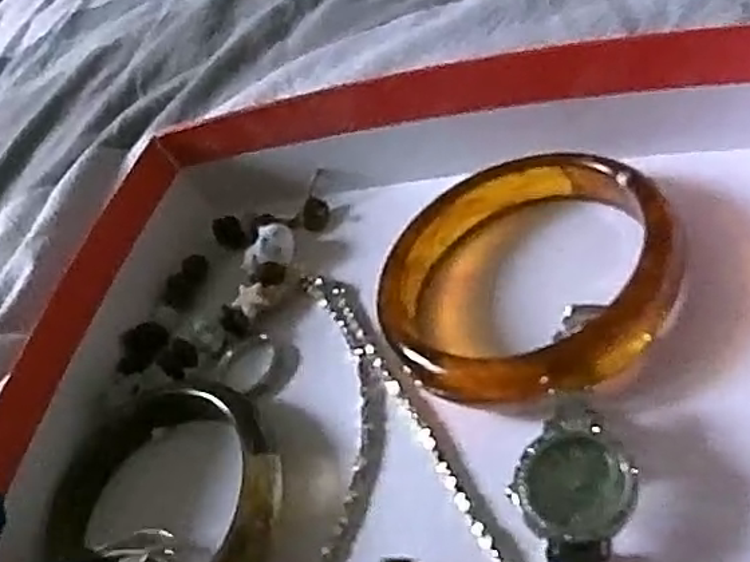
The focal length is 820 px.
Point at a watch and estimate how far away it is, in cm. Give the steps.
Location: (576, 483)
Edges: (538, 435), (612, 536)
Span in pixels = √((612 − 538)² + (536 − 435)²) = 125 px
Physical span ≈ 2.4 cm
Depth = focal length × physical span / span in pixels = 820 × 2.4 / 125 = 15.7 cm
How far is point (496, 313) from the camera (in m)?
0.200
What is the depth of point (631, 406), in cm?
17.3
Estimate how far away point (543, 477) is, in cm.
15.2
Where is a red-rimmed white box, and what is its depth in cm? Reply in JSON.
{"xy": [739, 423], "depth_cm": 16.2}
